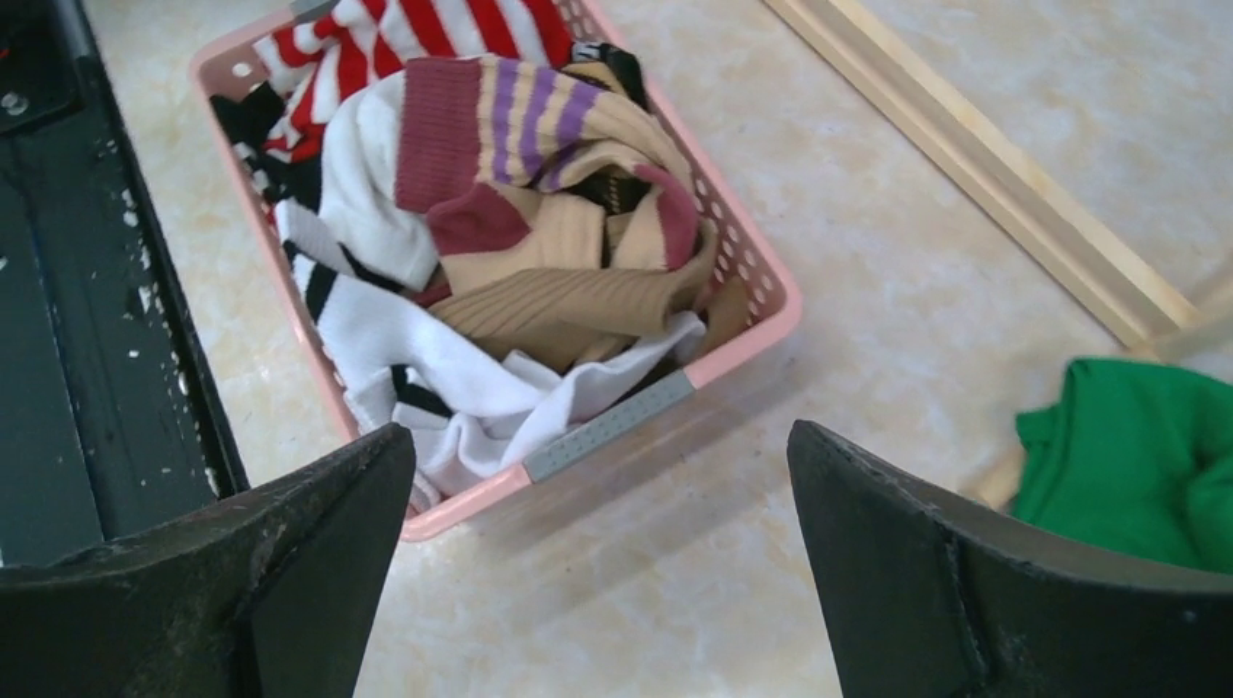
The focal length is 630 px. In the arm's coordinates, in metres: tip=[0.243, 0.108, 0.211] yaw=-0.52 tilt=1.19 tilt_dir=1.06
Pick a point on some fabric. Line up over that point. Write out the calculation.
Fabric: pixel (1127, 471)
Where the gripper would land: (614, 508)
Offset right in the picture ≈ 0.242 m
Offset up in the picture ≈ 0.013 m
Picture right, in the arm's axes = (cos(yaw), sin(yaw)) = (cos(-0.52), sin(-0.52)) = (0.868, -0.497)
Picture up, in the arm's axes = (-sin(yaw), cos(yaw)) = (0.497, 0.868)
Move = offset right * picture right + offset up * picture up = 0.242 * (0.868, -0.497) + 0.013 * (0.497, 0.868) = (0.217, -0.109) m
Goal = tip + move = (0.243, 0.108) + (0.217, -0.109) = (0.460, -0.001) m
Length of the move = sqrt(0.217^2 + (-0.109)^2) = 0.243 m
Already lined up (within 0.02 m)? 0.243 >= 0.02, so no
